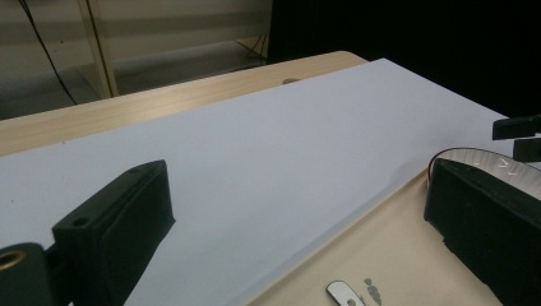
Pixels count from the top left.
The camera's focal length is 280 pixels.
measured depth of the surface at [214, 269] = 20.9 centimeters
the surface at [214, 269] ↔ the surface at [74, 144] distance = 20.0 centimeters
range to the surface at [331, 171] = 31.1 centimeters
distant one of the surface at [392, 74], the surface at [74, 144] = the surface at [392, 74]
